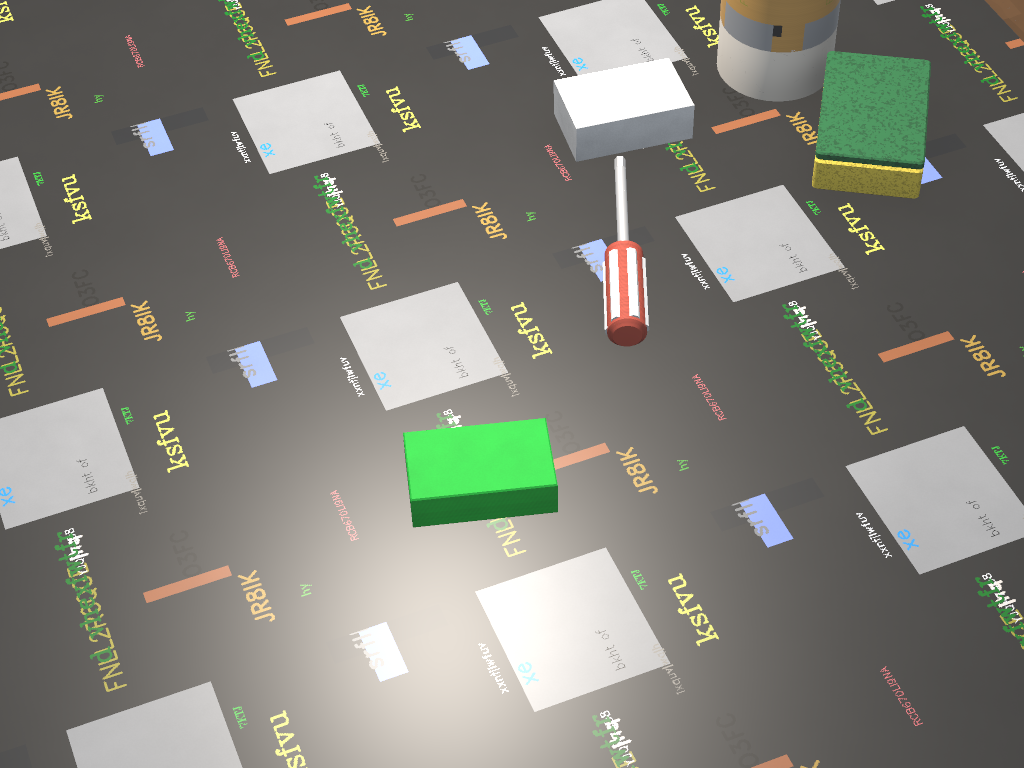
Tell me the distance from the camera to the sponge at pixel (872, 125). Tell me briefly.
1250 millimeters from the camera.
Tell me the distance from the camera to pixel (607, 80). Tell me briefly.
1289 millimeters from the camera.
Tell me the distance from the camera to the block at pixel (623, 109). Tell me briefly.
1269 millimeters from the camera.
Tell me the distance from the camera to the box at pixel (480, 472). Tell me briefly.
1077 millimeters from the camera.
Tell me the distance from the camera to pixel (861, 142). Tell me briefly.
1240 millimeters from the camera.
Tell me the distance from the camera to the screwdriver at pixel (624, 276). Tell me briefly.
1175 millimeters from the camera.
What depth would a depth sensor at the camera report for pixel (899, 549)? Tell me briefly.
Estimated at 1067 millimeters.
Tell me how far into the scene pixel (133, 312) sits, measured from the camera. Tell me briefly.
1196 millimeters.
